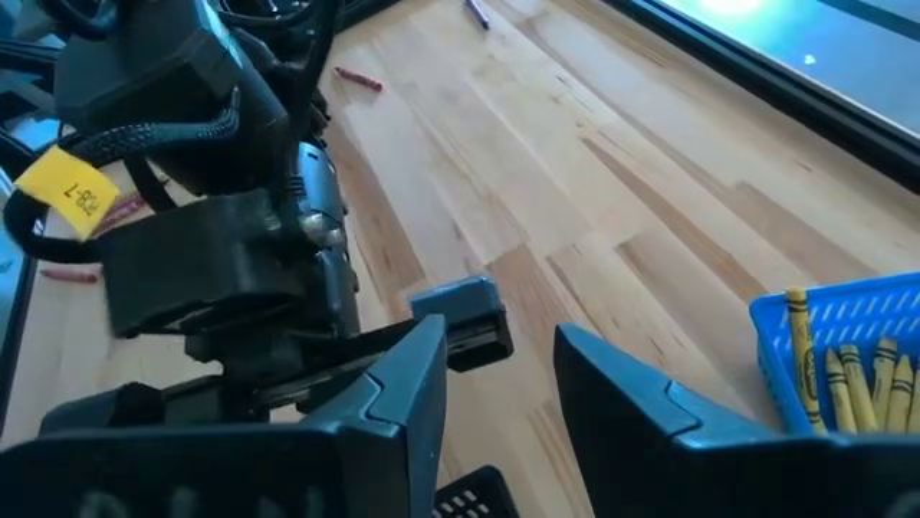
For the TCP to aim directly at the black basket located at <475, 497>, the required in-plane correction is 0.8cm to the left and 14.3cm down.
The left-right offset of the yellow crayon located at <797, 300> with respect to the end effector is 15.5cm to the right.
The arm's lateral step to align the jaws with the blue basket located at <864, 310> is 20.0cm to the right.
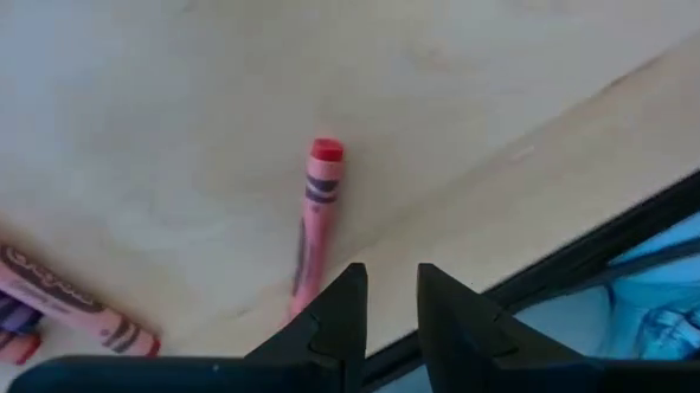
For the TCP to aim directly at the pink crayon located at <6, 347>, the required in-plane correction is 10.8cm to the left and 1.5cm down.
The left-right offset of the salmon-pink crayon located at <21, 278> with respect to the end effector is 9.8cm to the left.
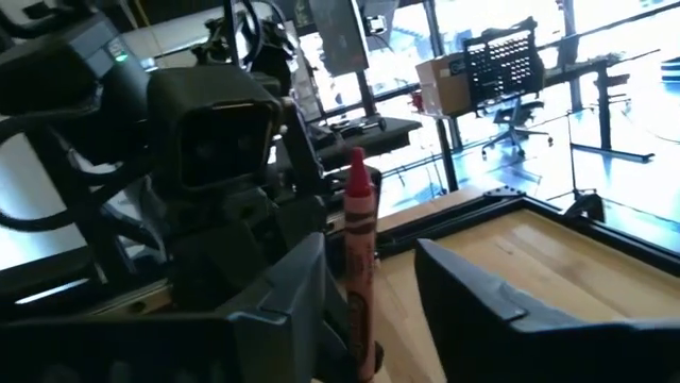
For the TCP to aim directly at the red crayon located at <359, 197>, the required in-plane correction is 0.7cm to the left and 2.2cm up.
